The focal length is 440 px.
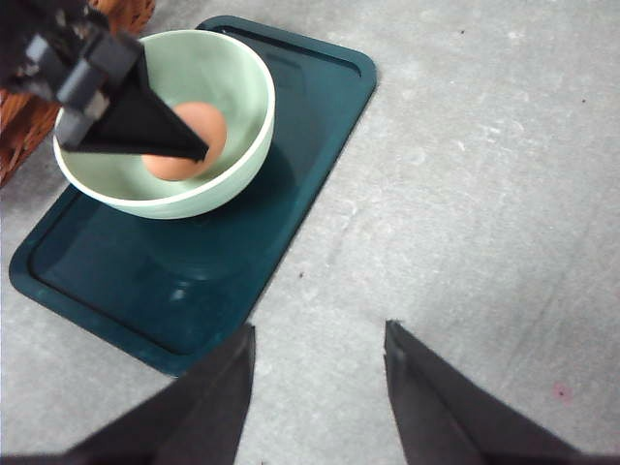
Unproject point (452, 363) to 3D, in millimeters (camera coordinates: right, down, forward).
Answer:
(76, 74, 247)

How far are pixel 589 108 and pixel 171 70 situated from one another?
29.3 cm

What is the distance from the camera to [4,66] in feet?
0.587

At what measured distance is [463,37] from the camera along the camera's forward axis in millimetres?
351

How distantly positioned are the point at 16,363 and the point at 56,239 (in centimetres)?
8.2

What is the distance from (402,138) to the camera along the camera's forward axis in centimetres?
31.5

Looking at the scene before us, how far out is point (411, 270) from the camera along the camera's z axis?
0.893ft

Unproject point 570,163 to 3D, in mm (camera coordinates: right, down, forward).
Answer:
(168, -46, 295)

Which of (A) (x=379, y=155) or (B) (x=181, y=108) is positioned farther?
(A) (x=379, y=155)

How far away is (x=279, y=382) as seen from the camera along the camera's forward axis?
25.1cm

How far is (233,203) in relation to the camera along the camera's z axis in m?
0.300

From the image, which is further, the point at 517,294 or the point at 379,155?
the point at 379,155

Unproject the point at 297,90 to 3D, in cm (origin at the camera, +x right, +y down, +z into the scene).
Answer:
(-1.6, -10.9, 33.8)

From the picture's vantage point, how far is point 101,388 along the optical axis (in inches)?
10.13

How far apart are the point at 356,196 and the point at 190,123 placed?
0.385ft

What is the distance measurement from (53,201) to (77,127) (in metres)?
0.137

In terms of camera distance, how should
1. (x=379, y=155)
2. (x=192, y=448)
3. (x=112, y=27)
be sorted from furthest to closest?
(x=112, y=27)
(x=379, y=155)
(x=192, y=448)

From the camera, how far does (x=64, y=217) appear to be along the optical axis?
30.7cm

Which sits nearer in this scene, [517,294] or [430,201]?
[517,294]

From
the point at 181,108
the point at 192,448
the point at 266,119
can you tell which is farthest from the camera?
the point at 181,108

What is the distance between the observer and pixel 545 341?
248 mm

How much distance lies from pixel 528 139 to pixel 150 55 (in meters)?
0.262

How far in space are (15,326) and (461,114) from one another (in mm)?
332
